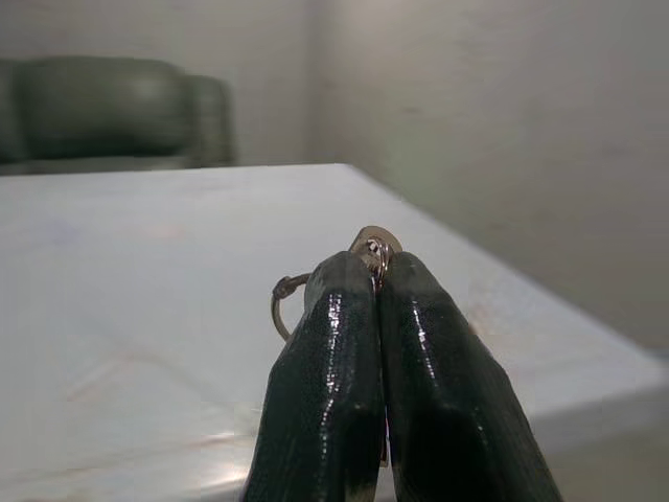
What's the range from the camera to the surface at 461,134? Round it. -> 90 cm.
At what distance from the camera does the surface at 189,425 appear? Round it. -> 26 cm.
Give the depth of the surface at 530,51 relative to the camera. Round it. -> 77 cm.
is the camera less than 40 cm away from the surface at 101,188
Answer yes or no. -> No.
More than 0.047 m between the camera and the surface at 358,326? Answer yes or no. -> Yes.
